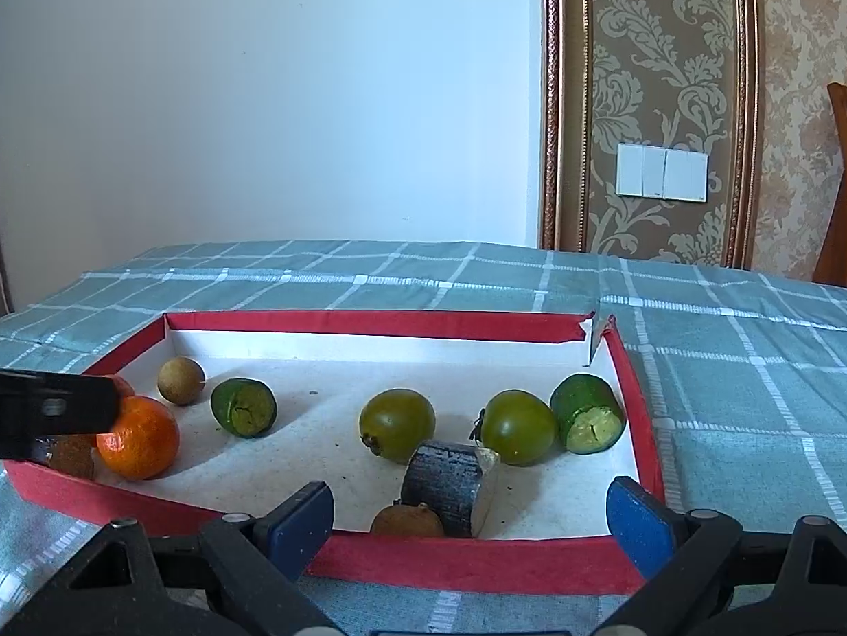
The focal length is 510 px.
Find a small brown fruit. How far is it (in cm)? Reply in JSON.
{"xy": [408, 520], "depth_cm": 17.2}
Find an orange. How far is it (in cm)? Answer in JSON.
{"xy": [141, 443], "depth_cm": 20.4}
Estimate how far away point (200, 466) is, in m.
0.231
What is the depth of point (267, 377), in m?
0.313
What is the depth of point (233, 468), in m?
0.233
